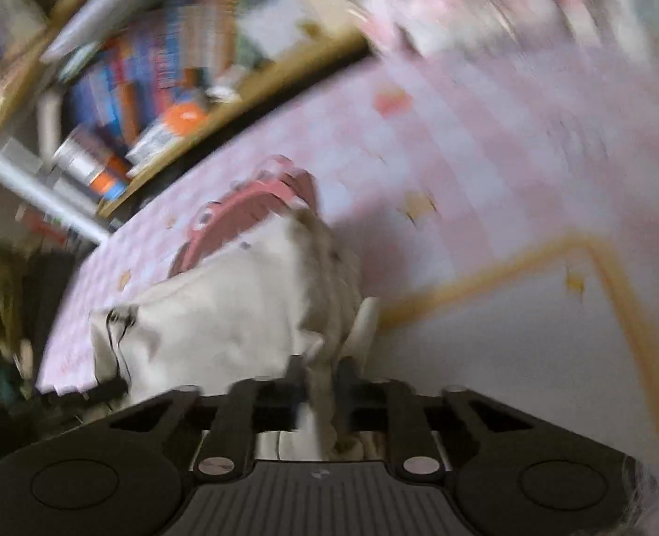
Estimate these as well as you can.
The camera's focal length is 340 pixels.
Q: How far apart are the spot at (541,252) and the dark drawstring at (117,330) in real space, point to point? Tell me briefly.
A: Around 11 in, point to point.
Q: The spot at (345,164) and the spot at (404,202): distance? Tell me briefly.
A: Approximately 3 in.
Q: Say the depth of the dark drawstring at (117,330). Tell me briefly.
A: Somewhere near 8 in.
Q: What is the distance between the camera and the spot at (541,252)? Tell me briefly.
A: Close to 6 in.
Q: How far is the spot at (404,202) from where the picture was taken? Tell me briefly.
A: 9 in, roughly.
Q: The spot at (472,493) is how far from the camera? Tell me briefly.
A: The spot at (472,493) sits about 2 in away.
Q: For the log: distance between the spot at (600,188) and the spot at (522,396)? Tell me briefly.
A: About 5 in, straight-line.
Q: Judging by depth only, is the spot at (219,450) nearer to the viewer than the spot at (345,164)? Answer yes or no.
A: yes
